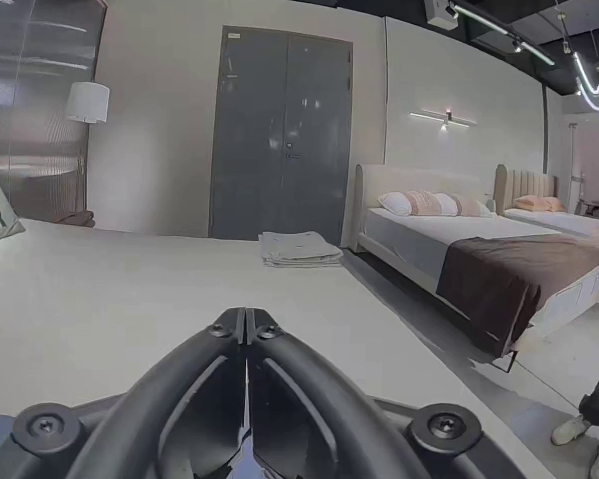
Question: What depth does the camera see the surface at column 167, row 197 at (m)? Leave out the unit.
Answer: 2.63

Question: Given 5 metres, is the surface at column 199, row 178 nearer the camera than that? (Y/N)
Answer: Y

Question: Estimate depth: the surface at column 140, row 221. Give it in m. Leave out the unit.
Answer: 2.62

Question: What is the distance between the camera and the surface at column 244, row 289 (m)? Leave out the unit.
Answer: 0.83

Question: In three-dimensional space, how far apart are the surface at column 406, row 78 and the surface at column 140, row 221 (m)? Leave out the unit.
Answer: 3.42

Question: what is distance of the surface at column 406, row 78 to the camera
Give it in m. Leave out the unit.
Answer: 2.87

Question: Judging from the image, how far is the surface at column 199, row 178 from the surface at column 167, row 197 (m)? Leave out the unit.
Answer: 0.39

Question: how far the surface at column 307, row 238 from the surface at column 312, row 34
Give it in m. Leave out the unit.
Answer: 2.50

